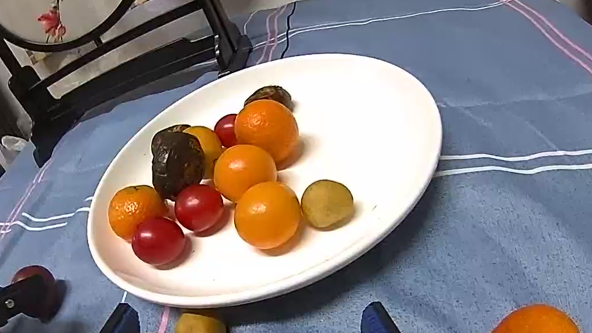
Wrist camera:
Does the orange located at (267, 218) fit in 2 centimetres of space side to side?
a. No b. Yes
a
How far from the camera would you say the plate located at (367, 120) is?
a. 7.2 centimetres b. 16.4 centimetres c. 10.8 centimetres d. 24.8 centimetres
d
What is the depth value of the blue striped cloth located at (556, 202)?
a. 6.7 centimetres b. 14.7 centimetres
b
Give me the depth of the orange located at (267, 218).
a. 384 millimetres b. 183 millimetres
b
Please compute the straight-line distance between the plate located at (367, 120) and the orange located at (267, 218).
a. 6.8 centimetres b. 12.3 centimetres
b
